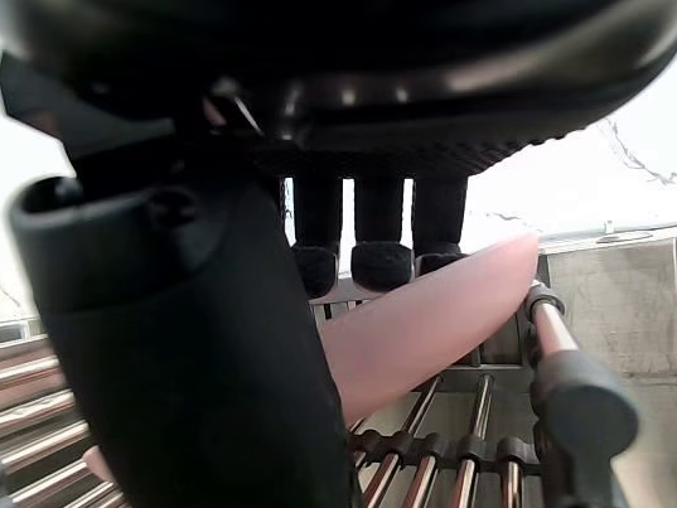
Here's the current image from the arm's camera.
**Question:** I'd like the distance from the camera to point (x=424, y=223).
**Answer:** 12.9 cm

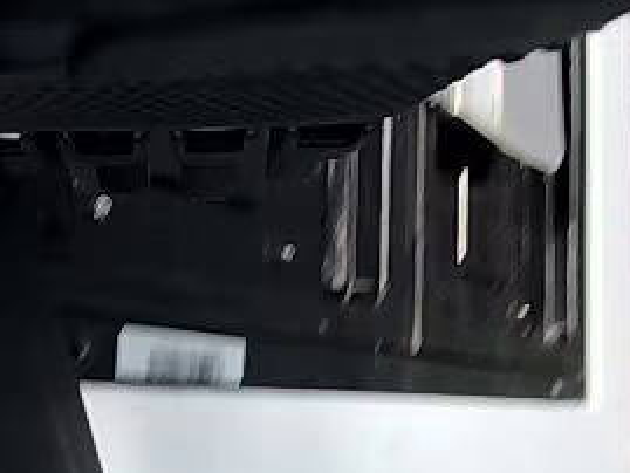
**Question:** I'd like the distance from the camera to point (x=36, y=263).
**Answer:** 6.1 cm

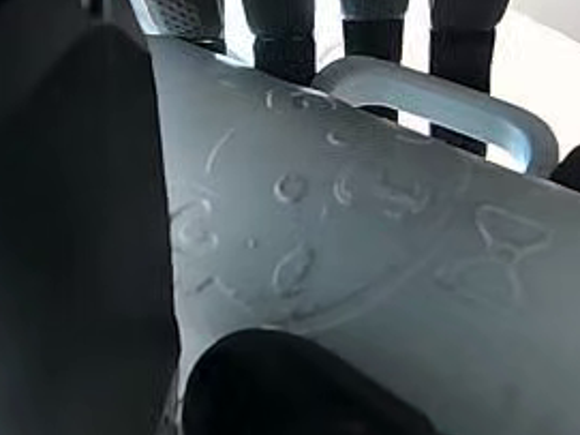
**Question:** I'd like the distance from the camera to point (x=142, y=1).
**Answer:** 12.3 cm

